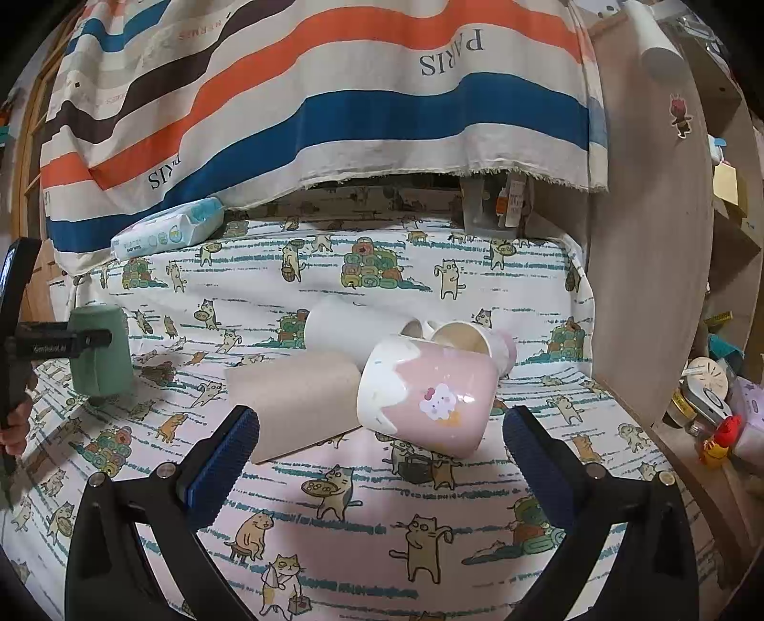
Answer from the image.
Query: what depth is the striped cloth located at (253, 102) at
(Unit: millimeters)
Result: 298
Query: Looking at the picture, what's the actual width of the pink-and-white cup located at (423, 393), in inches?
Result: 3.7
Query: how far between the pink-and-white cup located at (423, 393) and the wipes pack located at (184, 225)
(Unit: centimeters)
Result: 39.4
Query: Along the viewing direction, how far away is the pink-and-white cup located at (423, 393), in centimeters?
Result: 19.1
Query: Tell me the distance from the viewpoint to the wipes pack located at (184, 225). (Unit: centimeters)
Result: 33.8
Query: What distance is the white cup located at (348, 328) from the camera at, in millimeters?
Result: 299
